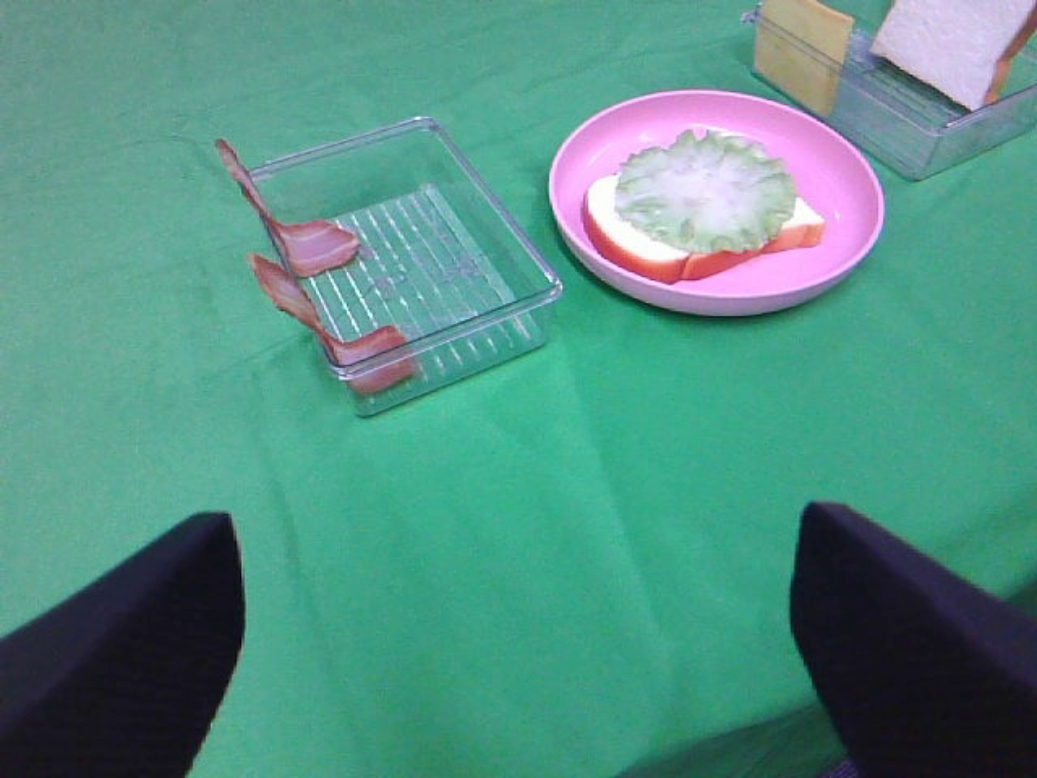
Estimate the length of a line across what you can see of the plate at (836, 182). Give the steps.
Real size ~ 20.7 cm
Opposite edges: (551, 202), (883, 202)
Size in the image = 883 - 551 = 332 px
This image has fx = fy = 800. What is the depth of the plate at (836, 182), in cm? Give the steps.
Depth = focal length * real size / size in the image = 800 * 20.7 / 332 = 49.9 cm
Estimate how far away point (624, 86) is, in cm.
65.1
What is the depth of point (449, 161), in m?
0.53
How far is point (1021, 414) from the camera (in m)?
0.43
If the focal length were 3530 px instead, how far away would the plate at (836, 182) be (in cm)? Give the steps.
Depth = focal length * real size / size in the image = 3530 * 20.7 / 332 = 220.1 cm
